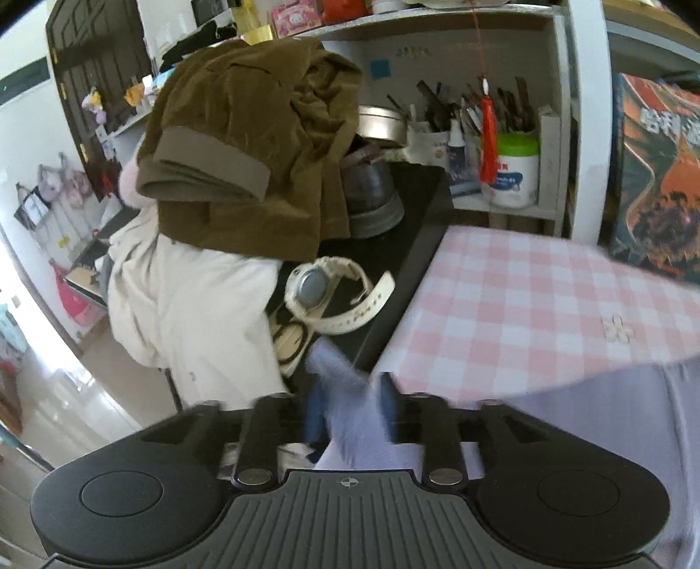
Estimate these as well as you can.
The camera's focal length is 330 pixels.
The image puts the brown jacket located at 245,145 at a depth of 0.26 m.
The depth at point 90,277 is 0.58 m.
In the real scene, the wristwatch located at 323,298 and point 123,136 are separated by 0.96 m, point to point.
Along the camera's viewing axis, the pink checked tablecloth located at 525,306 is 0.29 m out.
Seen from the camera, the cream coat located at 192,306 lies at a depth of 0.29 m.
